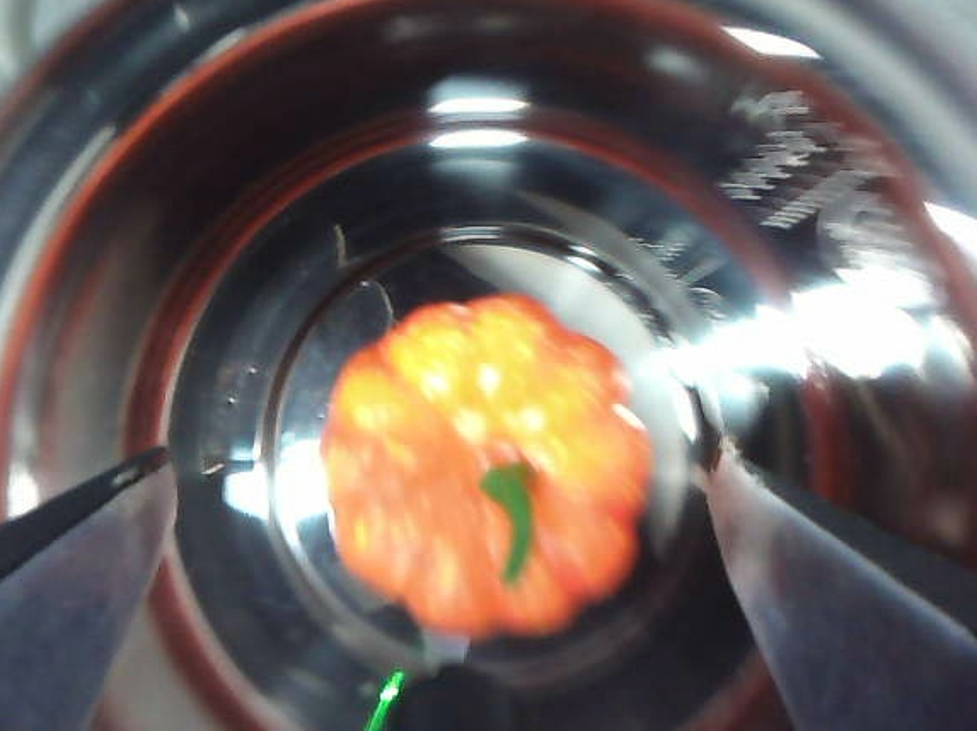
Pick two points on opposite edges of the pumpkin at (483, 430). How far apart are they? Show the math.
True span ~ 7.2 cm
Edges: (466, 302), (510, 633)
Apparent span = sqrt((510 - 466)**2 + (633 - 302)**2) = 334 px
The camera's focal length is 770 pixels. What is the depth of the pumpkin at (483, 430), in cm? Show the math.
Depth = focal length * true span / apparent span = 770 * 7.2 / 334 = 16.6 cm
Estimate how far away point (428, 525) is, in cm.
15.9
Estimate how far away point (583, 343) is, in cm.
17.6
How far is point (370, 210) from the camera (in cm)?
23.7
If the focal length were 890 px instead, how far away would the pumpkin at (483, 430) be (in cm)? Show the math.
Depth = focal length * true span / apparent span = 890 * 7.2 / 334 = 19.2 cm
